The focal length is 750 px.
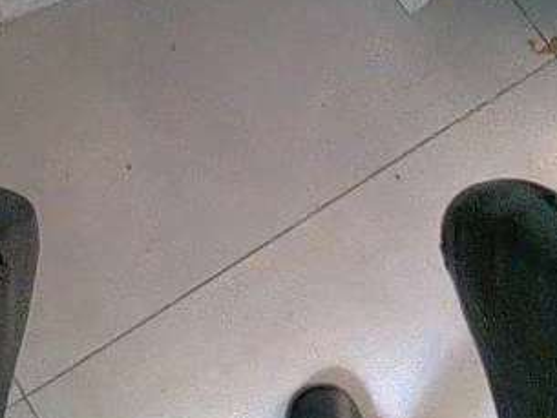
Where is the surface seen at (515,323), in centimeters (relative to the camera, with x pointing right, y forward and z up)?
(2.7, 9.0, -1.3)

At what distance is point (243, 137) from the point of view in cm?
65.9

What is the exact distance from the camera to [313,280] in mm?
647

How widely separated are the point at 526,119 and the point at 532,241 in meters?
0.624

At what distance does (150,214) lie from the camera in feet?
2.122

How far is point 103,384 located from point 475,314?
572mm

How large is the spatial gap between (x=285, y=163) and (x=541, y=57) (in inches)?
9.68

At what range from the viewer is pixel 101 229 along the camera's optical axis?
25.34 inches

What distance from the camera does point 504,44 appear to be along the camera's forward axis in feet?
2.233

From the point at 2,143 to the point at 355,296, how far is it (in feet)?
1.120

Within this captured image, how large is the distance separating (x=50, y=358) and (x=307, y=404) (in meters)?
0.222

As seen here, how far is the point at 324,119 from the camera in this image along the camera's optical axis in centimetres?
66.4

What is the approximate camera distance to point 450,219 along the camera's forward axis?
10.7 centimetres

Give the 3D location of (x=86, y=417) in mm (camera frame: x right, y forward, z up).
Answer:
(-164, 625, -178)

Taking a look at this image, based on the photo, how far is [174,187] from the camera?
651mm

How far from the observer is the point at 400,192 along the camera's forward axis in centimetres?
66.0

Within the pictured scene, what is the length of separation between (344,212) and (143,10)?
260 millimetres

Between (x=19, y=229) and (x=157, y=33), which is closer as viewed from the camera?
(x=19, y=229)

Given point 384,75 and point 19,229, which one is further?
point 384,75

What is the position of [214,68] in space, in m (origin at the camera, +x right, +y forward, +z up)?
(-0.058, 0.666, 0.127)
